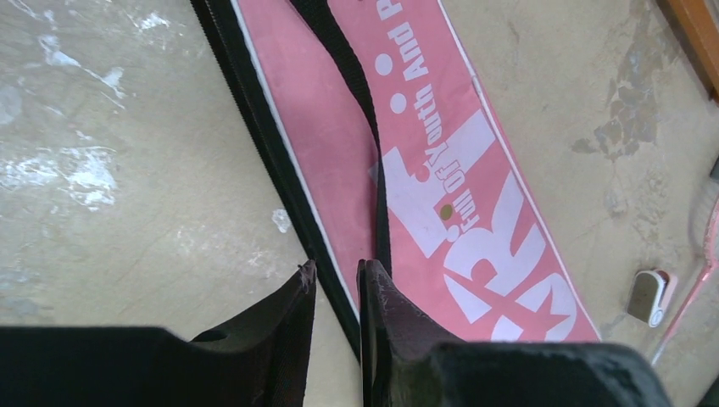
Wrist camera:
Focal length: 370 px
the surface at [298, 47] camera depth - 19.1 centimeters
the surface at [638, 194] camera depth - 38.3 centimeters
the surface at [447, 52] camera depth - 23.3 centimeters
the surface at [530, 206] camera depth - 29.9 centimeters
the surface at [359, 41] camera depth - 20.6 centimeters
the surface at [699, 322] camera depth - 51.5 centimeters
